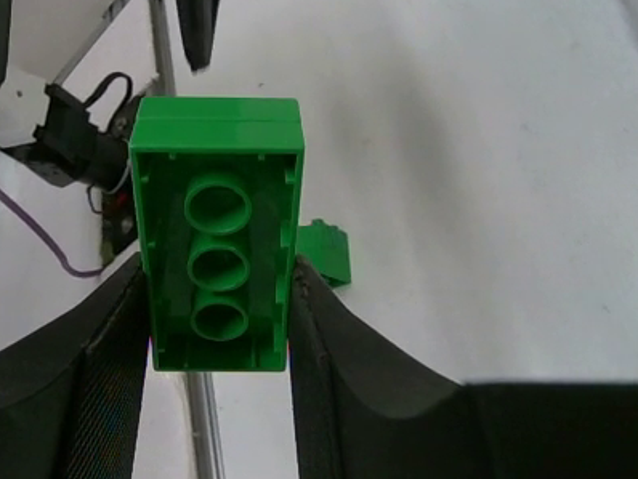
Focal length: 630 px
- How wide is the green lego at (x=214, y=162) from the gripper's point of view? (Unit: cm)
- 3.1 centimeters.
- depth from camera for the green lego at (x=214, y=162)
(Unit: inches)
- 4.7 inches.
